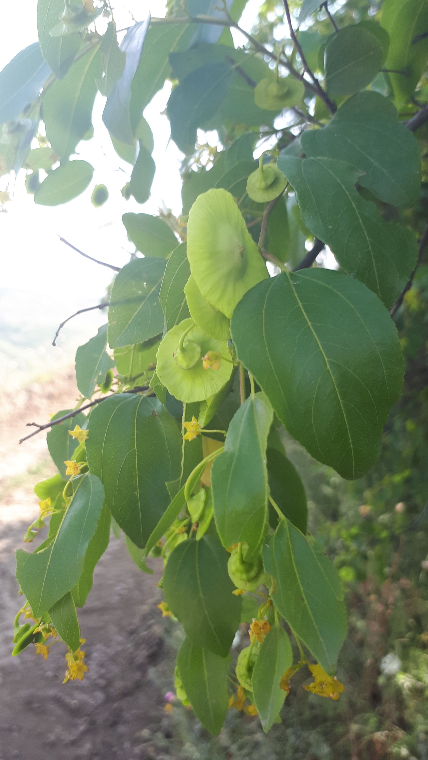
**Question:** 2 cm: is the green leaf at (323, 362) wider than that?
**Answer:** Yep.

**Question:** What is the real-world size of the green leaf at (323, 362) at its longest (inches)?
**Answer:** It comes to about 1.8 in.

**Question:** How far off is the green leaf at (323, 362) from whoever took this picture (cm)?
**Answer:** I'd estimate 11.7 cm.

